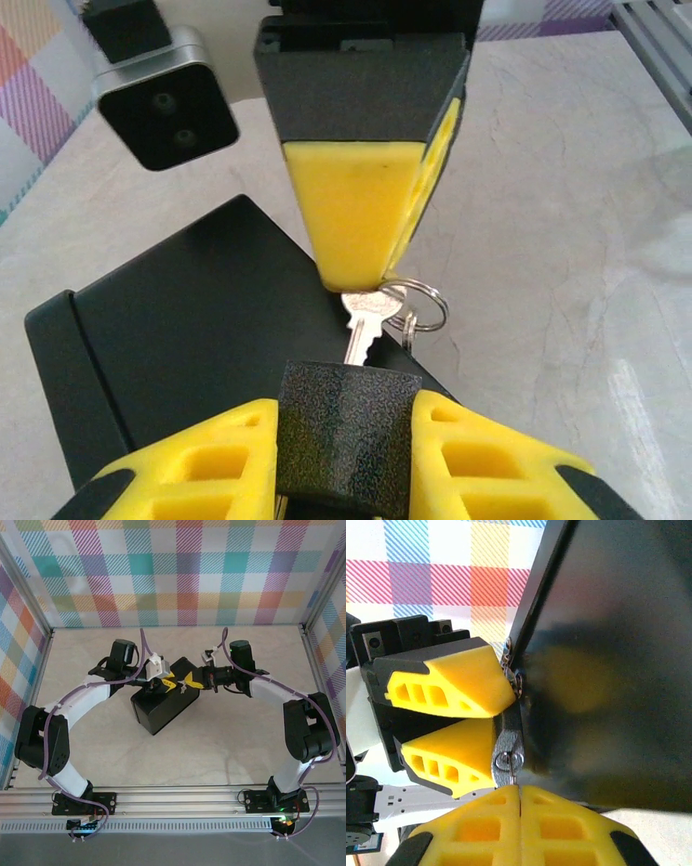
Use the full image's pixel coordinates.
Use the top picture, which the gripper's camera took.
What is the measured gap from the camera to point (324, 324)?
0.389 feet

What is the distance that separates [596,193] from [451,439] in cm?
37.6

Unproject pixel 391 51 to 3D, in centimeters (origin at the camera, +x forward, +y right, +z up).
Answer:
(11.1, 1.4, 5.5)

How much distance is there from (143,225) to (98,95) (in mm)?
310

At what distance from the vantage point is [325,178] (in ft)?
0.332

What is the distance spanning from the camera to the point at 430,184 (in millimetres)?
127

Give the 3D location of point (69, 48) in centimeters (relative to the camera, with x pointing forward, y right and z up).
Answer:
(59.3, -38.1, 29.9)

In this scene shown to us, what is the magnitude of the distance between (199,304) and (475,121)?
0.417 m

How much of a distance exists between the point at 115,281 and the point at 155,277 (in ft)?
0.041

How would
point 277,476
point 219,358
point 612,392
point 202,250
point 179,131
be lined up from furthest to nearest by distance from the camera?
1. point 612,392
2. point 179,131
3. point 202,250
4. point 219,358
5. point 277,476

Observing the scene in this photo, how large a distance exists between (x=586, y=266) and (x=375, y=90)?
290mm

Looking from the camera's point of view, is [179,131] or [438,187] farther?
[438,187]

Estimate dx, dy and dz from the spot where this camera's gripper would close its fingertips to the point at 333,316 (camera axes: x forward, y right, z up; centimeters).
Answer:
(2.7, -0.3, 2.0)

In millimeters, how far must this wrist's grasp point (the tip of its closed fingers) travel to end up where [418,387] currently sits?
18

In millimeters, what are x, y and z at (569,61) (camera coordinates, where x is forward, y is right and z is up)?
(507, 277, 241)

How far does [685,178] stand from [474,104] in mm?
212

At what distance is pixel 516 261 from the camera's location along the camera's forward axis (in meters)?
0.339

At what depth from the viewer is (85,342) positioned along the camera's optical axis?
11.8 cm

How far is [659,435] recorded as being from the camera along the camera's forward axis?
9.82 inches

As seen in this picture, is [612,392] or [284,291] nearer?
[284,291]

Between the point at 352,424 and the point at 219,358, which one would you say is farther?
the point at 219,358

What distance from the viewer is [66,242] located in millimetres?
426

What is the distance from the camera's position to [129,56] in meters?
0.138

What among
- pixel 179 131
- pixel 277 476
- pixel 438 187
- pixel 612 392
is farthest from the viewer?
pixel 438 187

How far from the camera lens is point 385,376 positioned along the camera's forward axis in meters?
0.089

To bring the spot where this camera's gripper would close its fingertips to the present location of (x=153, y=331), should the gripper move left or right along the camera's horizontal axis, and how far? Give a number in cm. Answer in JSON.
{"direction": "left", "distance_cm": 5.4}

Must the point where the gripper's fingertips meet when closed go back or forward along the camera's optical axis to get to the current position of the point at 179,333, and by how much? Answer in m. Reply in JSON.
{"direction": "forward", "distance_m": 0.027}
